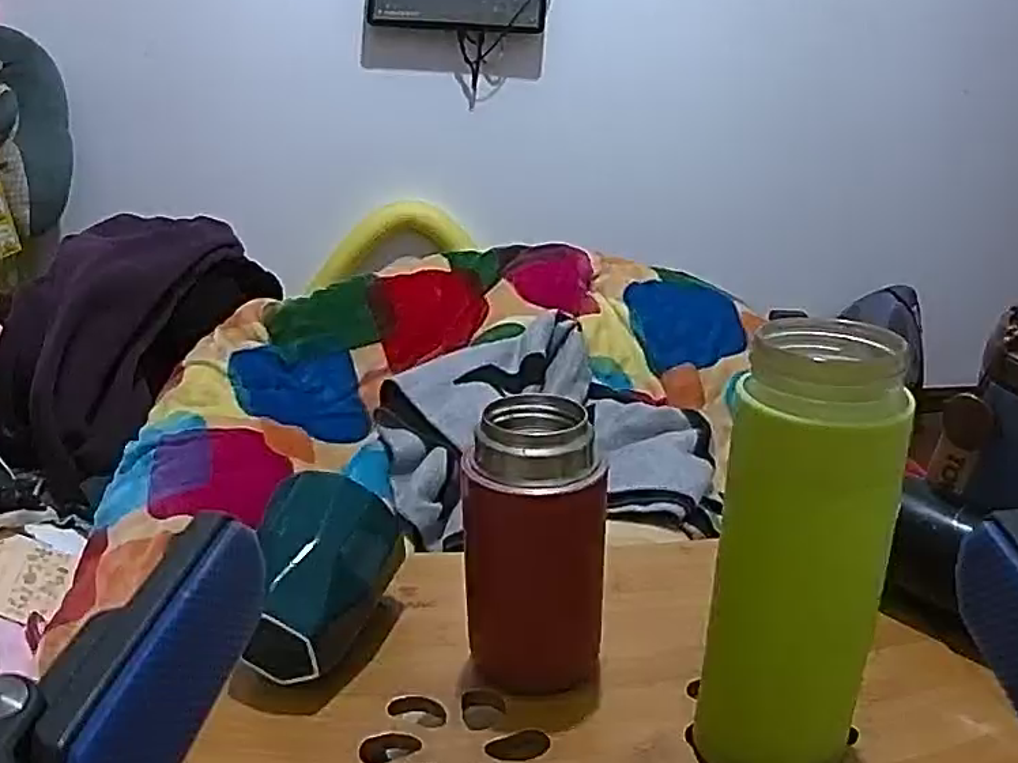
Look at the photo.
Question: Suppose the image were accidentally flipped left-to-right. On which side of centre would the dark teal cup at (x=321, y=595) then be, left or right?
a. right
b. left
Answer: a.

Question: Packing a shelf left to right in the order shown in the photo, does the dark teal cup at (x=321, y=595) go in after or before the red steel-rimmed cup at (x=535, y=543)?
a. after
b. before
Answer: b.

Question: Which object has less sideways clearance from the picture's right border, the lime green bottle at (x=800, y=554) or the red steel-rimmed cup at (x=535, y=543)?
a. the red steel-rimmed cup
b. the lime green bottle
Answer: b.

